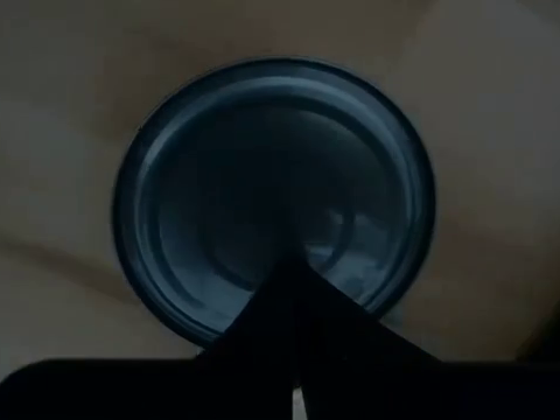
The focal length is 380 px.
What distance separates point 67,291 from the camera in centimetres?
12.6

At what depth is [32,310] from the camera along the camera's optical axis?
127 mm

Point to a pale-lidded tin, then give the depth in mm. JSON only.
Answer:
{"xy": [231, 175], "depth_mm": 115}

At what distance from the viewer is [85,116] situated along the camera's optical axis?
10.6 centimetres

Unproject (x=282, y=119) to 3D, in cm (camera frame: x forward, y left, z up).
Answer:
(11.1, -0.1, 2.6)

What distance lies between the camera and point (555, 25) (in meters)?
0.114

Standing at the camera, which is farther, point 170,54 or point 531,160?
point 531,160

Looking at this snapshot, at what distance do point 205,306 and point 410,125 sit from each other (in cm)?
8.7

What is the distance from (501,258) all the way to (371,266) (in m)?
0.051

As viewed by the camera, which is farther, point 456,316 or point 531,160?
point 456,316

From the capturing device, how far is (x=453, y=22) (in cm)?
11.0

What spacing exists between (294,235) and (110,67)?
0.240 ft

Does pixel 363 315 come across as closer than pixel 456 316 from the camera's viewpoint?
Yes

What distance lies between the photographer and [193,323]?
0.423 ft

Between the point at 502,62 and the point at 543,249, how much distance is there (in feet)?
0.231

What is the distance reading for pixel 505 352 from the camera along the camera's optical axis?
0.524 ft

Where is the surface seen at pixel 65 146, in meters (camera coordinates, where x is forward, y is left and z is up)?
(0.108, 0.063, 0.019)

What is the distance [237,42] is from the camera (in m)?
0.104
